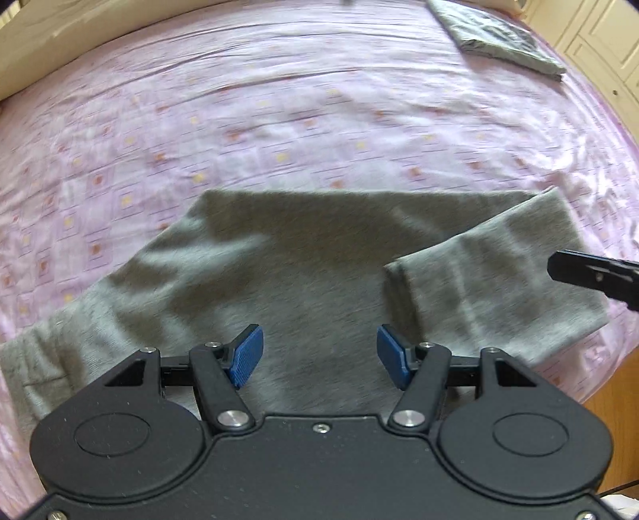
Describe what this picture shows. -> A black gripper is above a partly folded grey-green cloth lying on a bed with a pale pink and purple patterned sheet, with another folded cloth near the top right.
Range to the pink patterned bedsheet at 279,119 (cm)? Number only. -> 28.8
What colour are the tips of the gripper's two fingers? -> The fingertips are blue.
